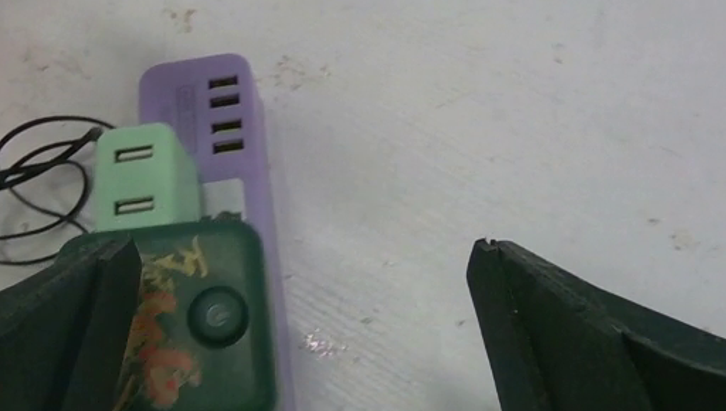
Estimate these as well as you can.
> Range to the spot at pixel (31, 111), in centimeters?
28.5 centimeters
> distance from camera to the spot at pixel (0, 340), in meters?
0.083 meters
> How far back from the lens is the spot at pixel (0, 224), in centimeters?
26.2 centimeters
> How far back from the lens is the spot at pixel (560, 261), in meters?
0.256 meters
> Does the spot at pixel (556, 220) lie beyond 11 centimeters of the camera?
yes
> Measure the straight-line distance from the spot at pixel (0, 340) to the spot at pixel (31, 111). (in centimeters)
23.9 centimeters
